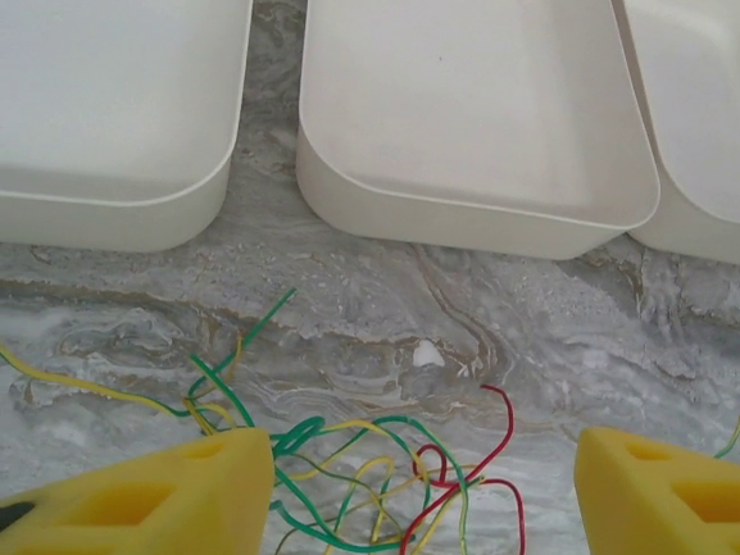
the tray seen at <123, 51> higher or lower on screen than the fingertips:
higher
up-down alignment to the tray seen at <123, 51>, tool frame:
up 58 mm
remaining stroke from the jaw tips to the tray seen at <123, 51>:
301 mm
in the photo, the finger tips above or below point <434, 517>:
above
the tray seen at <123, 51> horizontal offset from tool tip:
left 206 mm
